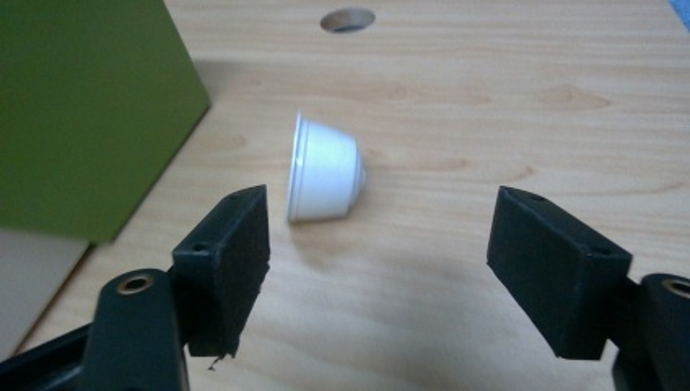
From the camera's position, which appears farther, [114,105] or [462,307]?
[114,105]

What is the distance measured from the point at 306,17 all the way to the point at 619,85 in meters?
0.255

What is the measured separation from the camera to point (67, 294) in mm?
168

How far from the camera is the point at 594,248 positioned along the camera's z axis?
0.068m

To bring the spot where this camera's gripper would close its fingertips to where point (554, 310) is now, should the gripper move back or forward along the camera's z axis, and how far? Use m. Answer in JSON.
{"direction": "back", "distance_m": 0.037}

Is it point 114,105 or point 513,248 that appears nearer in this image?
point 513,248

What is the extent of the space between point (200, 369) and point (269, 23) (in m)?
0.299

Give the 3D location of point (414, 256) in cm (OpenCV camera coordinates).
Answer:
(3.2, 2.8, 16.0)

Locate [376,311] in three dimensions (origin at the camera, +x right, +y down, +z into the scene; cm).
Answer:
(1.3, 4.8, 14.6)

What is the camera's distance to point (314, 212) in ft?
0.553

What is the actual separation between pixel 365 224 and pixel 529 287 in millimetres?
97

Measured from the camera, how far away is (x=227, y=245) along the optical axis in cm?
7.1

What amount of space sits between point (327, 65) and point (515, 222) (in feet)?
0.715

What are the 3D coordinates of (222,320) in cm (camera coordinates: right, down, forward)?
(-2.4, 2.5, 7.0)

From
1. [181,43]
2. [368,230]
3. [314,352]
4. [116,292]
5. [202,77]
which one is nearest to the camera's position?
[116,292]

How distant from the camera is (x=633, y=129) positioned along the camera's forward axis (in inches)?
7.62

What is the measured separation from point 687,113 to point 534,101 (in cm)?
7.8

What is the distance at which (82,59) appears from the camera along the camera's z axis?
0.158 meters

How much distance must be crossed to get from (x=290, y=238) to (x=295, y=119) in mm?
92

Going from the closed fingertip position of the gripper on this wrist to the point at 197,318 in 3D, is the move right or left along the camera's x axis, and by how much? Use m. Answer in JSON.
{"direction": "left", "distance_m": 0.038}

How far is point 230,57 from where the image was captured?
0.298 metres

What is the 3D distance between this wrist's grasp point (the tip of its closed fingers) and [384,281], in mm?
53

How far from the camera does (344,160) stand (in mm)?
164

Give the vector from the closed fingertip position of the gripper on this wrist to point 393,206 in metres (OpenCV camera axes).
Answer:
(0.016, -0.001, 0.067)

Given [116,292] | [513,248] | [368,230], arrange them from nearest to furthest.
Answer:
[116,292]
[513,248]
[368,230]

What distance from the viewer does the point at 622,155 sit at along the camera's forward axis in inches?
7.20

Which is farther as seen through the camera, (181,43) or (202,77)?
(202,77)
